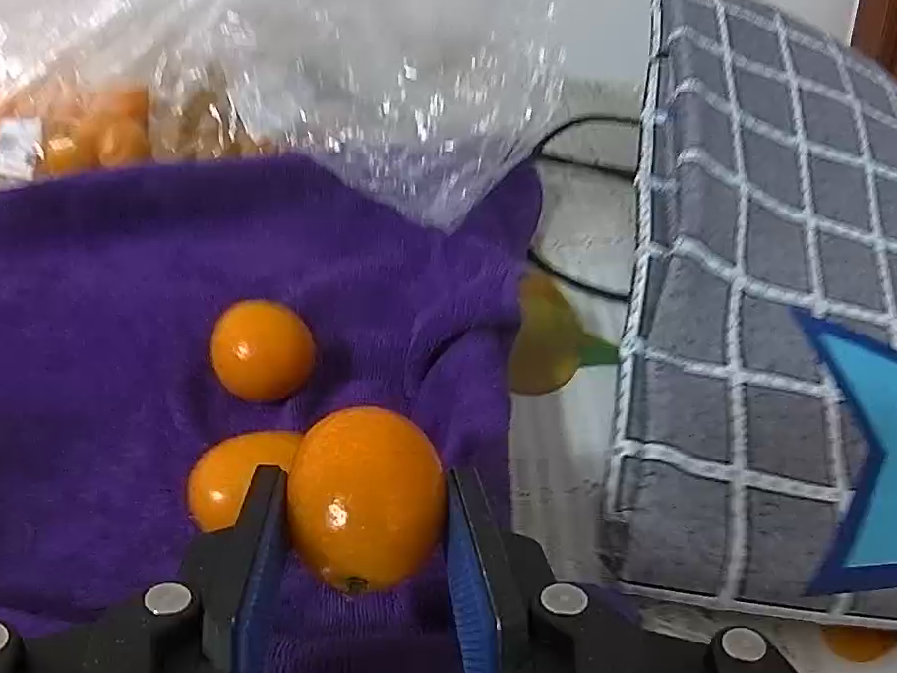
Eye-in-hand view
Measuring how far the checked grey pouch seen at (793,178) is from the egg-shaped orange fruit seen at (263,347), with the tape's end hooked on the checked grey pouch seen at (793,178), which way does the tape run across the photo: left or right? Left
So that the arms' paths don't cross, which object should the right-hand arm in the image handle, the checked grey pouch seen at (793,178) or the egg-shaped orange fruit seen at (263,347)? The checked grey pouch
